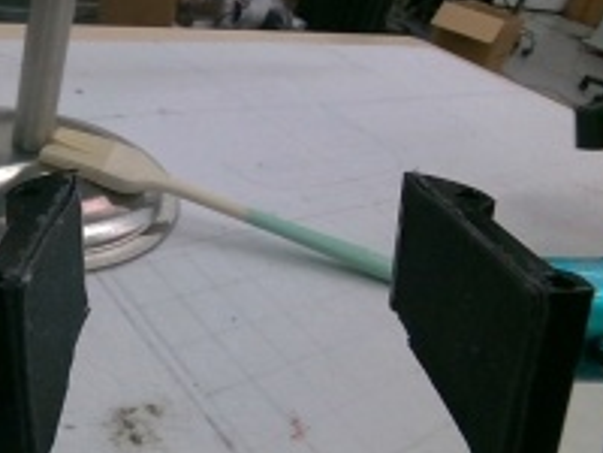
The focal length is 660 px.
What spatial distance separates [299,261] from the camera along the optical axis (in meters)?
0.318

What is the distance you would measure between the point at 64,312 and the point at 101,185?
21.7 centimetres

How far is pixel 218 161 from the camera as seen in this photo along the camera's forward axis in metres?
0.381

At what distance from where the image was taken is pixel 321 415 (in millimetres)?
239

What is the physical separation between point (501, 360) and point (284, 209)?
280 mm

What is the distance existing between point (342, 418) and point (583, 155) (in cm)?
44.5

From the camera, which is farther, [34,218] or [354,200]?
[354,200]

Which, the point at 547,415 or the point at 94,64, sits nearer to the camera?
the point at 547,415

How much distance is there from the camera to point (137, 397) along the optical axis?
215 mm

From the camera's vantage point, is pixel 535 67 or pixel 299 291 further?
pixel 535 67

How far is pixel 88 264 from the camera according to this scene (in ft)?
0.853

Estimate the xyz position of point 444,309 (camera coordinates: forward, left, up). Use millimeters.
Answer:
(93, -18, -11)

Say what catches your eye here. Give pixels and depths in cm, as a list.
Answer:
- spatula (263,218): 31.8 cm

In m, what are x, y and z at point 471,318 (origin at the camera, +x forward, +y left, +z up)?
(0.086, -0.020, -0.011)

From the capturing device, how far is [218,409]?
0.224m

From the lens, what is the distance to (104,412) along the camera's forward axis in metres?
0.206

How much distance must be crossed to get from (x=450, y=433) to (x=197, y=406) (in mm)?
95

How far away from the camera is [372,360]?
0.899ft
